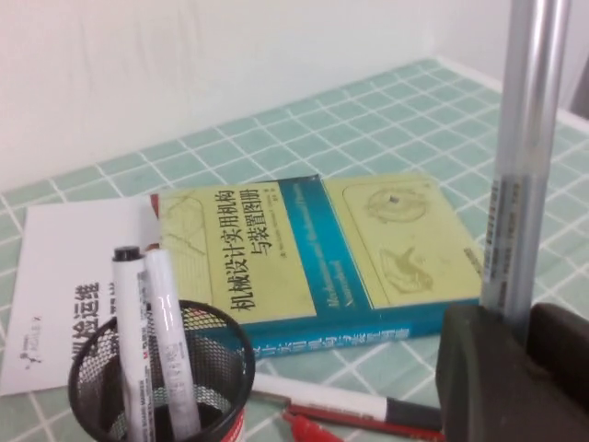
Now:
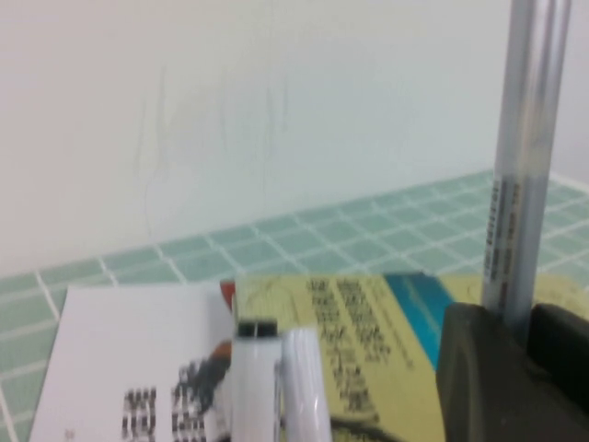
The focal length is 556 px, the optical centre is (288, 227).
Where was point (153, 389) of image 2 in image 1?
[96, 284]
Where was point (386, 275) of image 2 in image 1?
[280, 182]
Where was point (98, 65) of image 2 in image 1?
[22, 21]
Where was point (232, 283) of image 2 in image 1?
[157, 197]
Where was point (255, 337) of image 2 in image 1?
[124, 259]
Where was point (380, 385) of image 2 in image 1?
[258, 271]
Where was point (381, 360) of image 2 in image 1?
[263, 252]
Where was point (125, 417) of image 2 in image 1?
[76, 304]
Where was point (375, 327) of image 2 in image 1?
[264, 227]
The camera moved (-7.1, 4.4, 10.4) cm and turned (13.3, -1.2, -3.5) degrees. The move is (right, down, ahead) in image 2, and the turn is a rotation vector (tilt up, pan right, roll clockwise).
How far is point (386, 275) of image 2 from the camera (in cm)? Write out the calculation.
Same point in image 1: (280, 182)
Lens distortion: small
With the camera's turn undone = (280, 182) rotated by (-13.3, 1.2, 3.5) degrees = (290, 312)
Disparity in x = 290 − 386 = -96 px
Pixels from centre = 290 − 288 = 2 px
Depth = (focal length × move right − pixels from centre × move ahead) ÷ disparity = (556 × (-7.1) − 2 × 10.4) ÷ (-96) = (-3947.6 − 20.8) ÷ (-96) = -3968.4 ÷ (-96) = 41.3 cm
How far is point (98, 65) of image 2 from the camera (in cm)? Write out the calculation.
Same point in image 1: (22, 21)
Lens distortion: small
With the camera's turn undone = (22, 21) rotated by (-13.3, 1.2, 3.5) degrees = (59, 145)
Disparity in y = 145 − 65 = 80 px
Pixels from centre = 145 − 227 = -82 px
Depth = (focal length × move down − pixels from centre × move ahead) ÷ disparity = (556 × 4.4 − (-82) × 10.4) ÷ 80 = (2446.4 − (-852.8)) ÷ 80 = 3299.2 ÷ 80 = 41.2 cm
